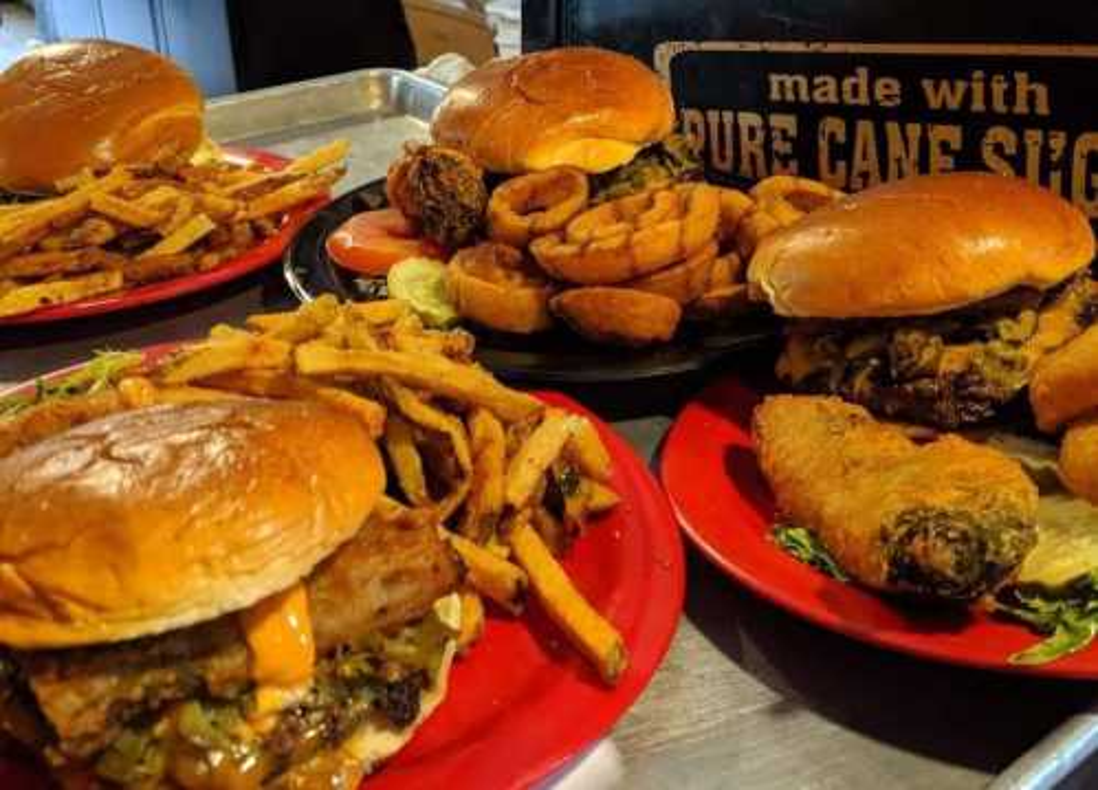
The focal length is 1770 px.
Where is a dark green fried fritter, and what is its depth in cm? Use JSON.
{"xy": [896, 498], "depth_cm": 63.1}
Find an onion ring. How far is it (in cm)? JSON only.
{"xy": [632, 236], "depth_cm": 76.0}
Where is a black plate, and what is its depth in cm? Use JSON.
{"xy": [522, 348], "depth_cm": 78.0}
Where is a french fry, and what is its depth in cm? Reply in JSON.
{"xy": [419, 377], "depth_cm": 63.5}
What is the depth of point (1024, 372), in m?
0.704
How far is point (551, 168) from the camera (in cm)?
82.5
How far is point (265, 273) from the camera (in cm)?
92.8
